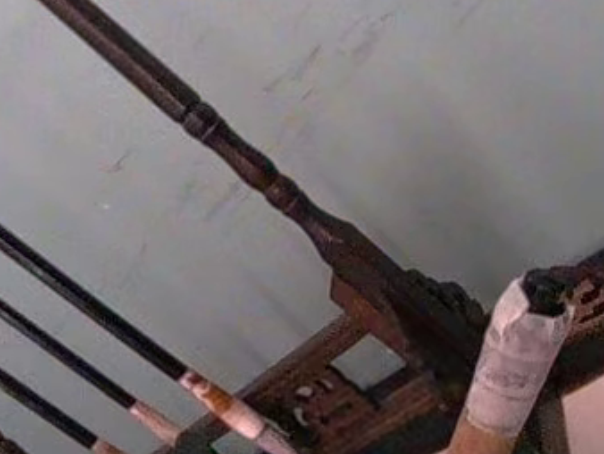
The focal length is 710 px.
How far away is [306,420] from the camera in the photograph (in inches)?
13.18

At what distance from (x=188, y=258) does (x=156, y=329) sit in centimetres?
7.9

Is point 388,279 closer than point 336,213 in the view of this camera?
Yes

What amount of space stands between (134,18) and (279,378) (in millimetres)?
198

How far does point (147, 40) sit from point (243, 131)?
7.0cm

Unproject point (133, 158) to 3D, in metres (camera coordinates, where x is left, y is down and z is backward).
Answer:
(0.100, -0.041, -0.422)

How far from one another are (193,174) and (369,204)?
0.345 ft

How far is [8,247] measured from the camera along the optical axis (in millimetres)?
298

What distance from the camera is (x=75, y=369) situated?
13.17 inches

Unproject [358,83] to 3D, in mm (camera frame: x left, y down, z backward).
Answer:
(-29, -73, -359)

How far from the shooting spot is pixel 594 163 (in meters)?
0.354

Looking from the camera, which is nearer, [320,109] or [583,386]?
[583,386]

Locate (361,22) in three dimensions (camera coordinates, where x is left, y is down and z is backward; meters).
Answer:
(-0.029, -0.099, -0.339)

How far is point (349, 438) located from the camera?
329mm

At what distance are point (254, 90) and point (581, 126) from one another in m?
0.168

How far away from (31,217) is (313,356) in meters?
0.253

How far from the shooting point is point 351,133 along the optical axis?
0.376 meters

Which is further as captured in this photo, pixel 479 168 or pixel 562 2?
pixel 479 168

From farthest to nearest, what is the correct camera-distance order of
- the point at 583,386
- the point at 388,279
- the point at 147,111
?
the point at 147,111 → the point at 583,386 → the point at 388,279

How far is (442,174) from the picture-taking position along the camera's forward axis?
1.240 ft

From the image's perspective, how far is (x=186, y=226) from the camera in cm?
44.3

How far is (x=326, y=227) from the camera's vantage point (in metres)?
0.271

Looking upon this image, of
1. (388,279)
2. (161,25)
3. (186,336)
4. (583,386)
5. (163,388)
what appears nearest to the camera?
(388,279)
